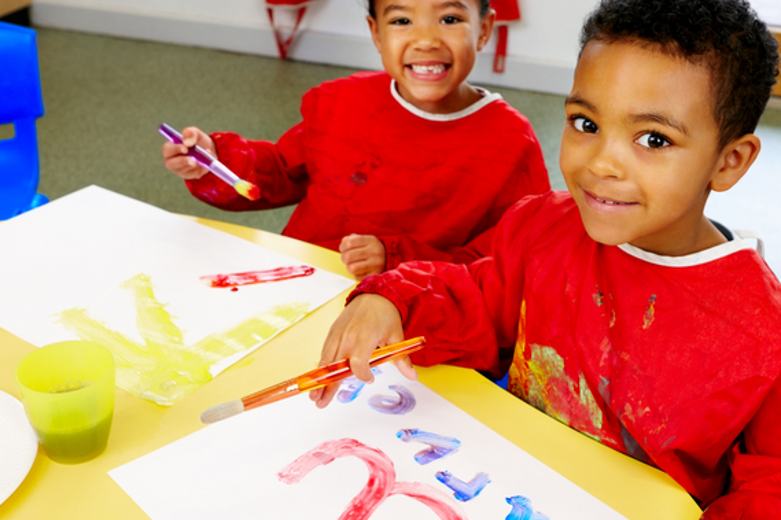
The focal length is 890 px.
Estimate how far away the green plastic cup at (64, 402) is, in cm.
73.2
